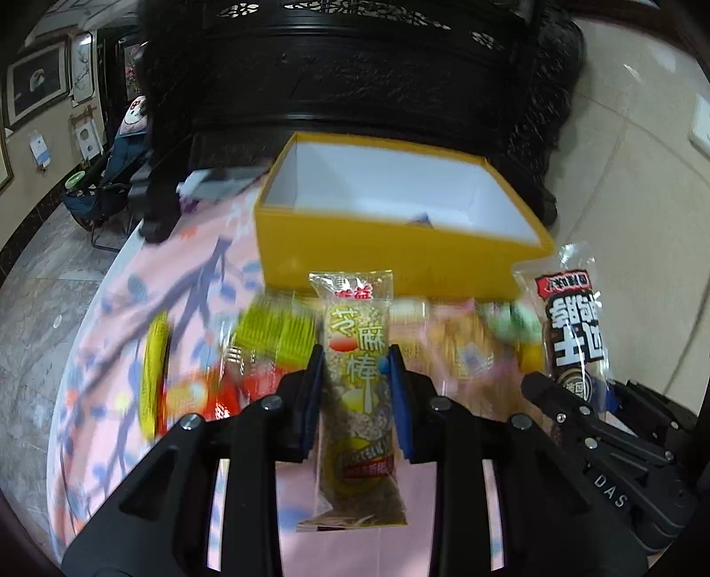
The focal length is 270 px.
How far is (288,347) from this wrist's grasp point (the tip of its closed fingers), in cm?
11.0

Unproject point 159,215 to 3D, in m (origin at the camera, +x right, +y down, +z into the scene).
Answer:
(-0.293, -0.100, 0.322)

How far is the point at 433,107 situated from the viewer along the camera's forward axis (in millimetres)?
415

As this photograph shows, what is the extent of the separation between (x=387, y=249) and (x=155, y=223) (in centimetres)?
34.2

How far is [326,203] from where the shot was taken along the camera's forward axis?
1.458 ft

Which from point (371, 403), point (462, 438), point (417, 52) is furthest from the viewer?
point (417, 52)

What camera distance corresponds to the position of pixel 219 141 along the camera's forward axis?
0.402 meters

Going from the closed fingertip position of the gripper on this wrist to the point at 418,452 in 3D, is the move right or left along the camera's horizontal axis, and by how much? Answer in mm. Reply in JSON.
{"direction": "right", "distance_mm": 18}

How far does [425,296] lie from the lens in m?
0.303

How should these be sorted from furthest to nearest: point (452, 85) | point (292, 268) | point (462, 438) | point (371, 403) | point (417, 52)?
point (452, 85) → point (417, 52) → point (292, 268) → point (371, 403) → point (462, 438)

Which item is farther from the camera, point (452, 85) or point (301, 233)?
point (452, 85)

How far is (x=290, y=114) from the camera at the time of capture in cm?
40.6

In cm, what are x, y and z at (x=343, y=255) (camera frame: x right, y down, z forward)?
(-1.1, -2.5, 25.5)

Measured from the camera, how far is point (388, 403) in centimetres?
10.3

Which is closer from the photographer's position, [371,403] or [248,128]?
[371,403]

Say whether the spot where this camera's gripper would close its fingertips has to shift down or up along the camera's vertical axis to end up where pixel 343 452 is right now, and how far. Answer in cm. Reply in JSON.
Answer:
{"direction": "down", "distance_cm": 3.3}

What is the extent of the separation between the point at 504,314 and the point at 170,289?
1.342 ft

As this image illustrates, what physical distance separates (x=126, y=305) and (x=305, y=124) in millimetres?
409

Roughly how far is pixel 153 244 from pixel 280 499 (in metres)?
0.386

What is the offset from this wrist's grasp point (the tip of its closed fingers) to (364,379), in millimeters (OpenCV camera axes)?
(4, 3, -28)

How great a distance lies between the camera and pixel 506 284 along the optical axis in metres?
0.291

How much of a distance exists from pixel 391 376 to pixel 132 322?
12.04 inches

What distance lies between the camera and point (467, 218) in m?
0.464

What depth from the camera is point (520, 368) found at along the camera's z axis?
25.3cm

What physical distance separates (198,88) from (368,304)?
497mm

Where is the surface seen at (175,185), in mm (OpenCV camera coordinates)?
(-300, -162, 363)

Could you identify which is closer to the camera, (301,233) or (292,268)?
(301,233)
